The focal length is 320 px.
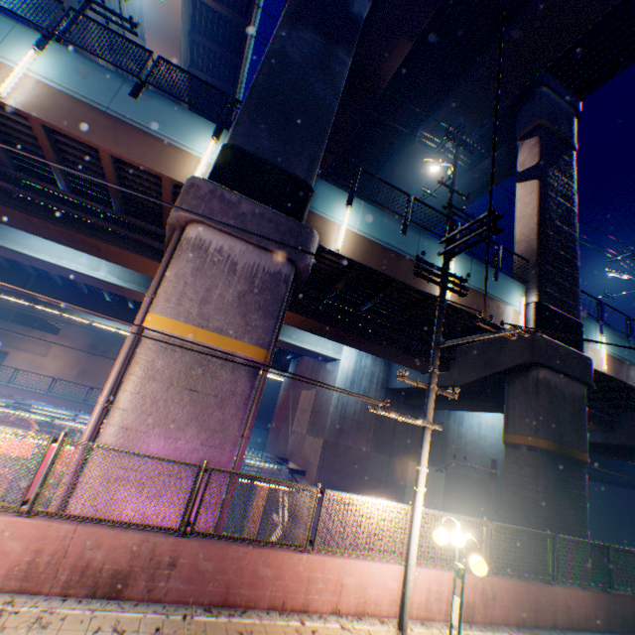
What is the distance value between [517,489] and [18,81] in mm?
20509

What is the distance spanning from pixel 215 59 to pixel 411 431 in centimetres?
2827

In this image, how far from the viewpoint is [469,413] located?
76.2 ft

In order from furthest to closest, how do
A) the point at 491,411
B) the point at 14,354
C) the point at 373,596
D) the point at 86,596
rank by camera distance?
1. the point at 14,354
2. the point at 491,411
3. the point at 373,596
4. the point at 86,596

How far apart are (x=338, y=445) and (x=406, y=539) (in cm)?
1180

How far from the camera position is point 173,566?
5641 millimetres

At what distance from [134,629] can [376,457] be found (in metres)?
16.7

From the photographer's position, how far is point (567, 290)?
14914mm

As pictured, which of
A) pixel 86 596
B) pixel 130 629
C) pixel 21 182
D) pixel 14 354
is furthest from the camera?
pixel 14 354

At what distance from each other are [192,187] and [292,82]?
19.1 feet

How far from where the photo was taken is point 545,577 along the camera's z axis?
8.66 meters

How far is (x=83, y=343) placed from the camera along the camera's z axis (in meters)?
42.5

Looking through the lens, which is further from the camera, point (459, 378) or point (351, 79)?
point (351, 79)

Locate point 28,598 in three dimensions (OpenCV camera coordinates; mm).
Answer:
(-4377, 4257, 4805)

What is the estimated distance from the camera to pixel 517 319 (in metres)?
14.2

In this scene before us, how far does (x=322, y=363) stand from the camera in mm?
22797

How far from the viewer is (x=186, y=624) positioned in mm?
5152

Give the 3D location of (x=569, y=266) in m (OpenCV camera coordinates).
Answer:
(12.20, -2.48, 15.41)

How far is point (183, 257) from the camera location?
8.50 meters

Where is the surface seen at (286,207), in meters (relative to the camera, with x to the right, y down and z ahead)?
(-0.98, -3.45, 9.99)

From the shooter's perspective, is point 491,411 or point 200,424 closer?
point 200,424

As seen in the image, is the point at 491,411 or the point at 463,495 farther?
the point at 463,495

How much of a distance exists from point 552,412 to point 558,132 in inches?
616
